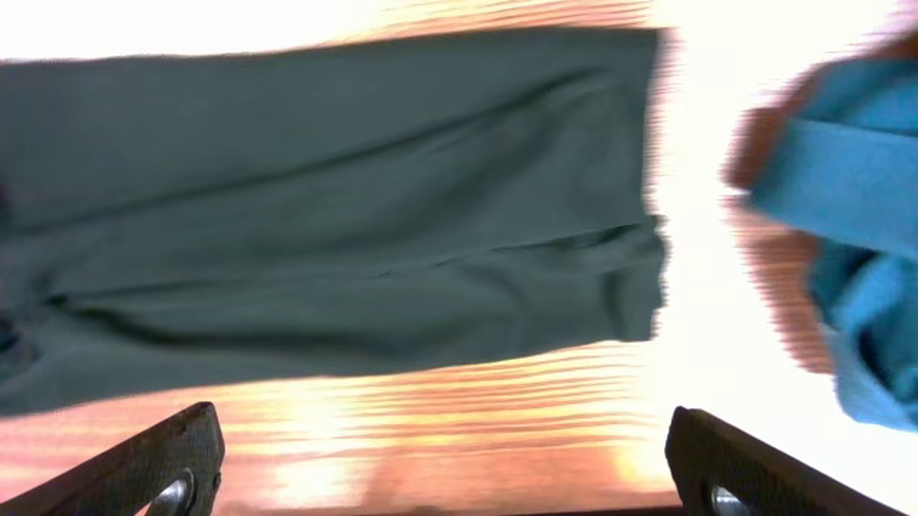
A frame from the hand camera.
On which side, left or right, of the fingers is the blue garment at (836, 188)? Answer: From the hand's current position, the blue garment at (836, 188) is to the right.
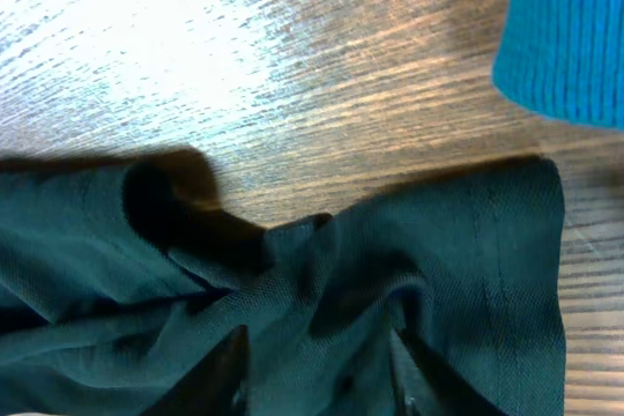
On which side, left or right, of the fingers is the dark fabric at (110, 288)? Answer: From the hand's current position, the dark fabric at (110, 288) is to the left.
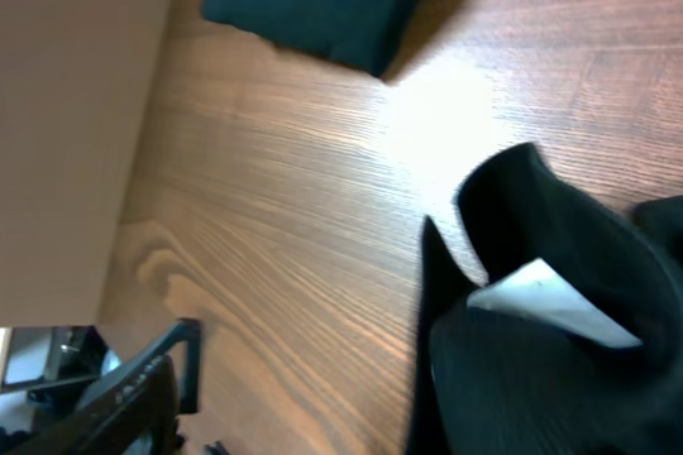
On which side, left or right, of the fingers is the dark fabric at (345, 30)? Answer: From the hand's current position, the dark fabric at (345, 30) is to the right.
